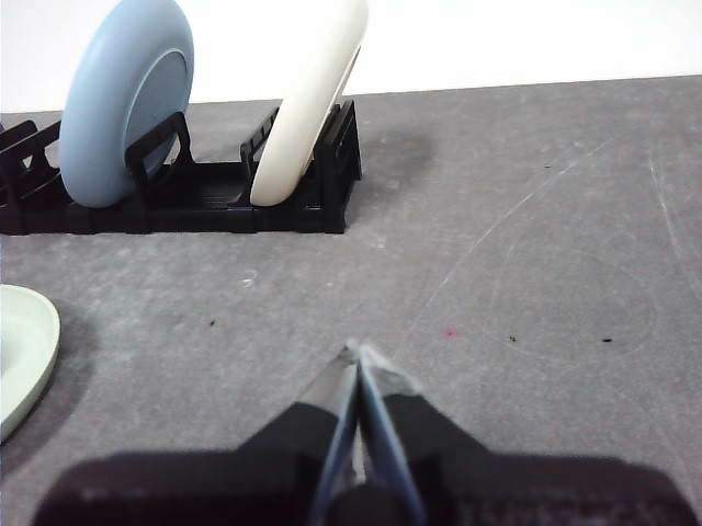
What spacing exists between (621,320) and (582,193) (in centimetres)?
16.9

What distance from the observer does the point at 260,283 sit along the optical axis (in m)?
0.37

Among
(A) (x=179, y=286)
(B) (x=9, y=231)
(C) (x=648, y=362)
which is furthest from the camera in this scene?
(B) (x=9, y=231)

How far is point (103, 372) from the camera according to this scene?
0.31m

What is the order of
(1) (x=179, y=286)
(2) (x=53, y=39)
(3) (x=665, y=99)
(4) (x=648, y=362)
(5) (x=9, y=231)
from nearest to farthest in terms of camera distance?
(4) (x=648, y=362)
(1) (x=179, y=286)
(5) (x=9, y=231)
(3) (x=665, y=99)
(2) (x=53, y=39)

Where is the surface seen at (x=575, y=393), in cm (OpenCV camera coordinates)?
(11.4, 7.0, 26.3)

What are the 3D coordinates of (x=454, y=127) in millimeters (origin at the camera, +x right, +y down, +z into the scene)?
(115, -163, 601)

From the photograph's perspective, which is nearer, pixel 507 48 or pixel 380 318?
pixel 380 318

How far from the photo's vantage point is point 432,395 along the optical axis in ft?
0.89

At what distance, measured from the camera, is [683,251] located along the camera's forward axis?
0.35 m

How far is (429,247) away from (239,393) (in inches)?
7.33

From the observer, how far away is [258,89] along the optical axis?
2.580 ft

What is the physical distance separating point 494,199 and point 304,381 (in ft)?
0.83

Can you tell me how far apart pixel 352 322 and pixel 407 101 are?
47.0 cm

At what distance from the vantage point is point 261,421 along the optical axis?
26.8 centimetres

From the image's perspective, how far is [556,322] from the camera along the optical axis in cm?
30.8

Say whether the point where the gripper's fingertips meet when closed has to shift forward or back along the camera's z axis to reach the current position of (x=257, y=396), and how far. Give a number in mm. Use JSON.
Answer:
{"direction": "forward", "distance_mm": 148}

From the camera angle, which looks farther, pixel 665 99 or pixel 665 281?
pixel 665 99

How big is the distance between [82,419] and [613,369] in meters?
0.30

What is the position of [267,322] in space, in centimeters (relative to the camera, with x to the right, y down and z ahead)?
(-6.3, 4.1, 33.5)

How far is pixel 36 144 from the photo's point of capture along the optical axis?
0.48 metres

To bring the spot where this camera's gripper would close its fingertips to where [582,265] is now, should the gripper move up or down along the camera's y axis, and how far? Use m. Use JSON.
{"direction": "up", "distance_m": 0.023}

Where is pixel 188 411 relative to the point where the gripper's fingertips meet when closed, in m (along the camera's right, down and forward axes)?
(-0.096, 0.058, 0.144)

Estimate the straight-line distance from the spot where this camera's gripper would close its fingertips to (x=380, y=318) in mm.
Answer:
195

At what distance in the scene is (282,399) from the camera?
0.915 feet

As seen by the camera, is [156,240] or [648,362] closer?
[648,362]

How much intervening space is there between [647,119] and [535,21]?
0.725ft
